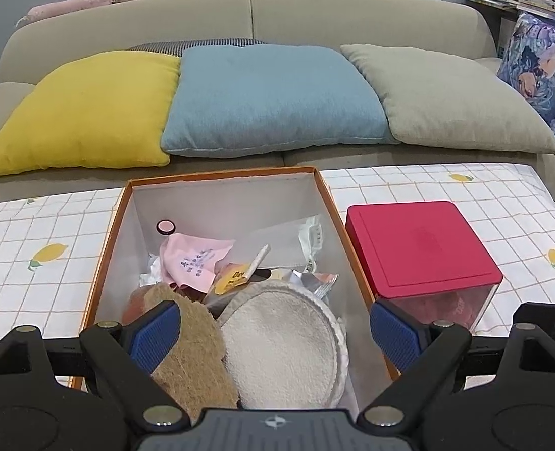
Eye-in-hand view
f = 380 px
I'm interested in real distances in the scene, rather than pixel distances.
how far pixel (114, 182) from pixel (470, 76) About 810 millimeters.
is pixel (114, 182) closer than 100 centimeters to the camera Yes.
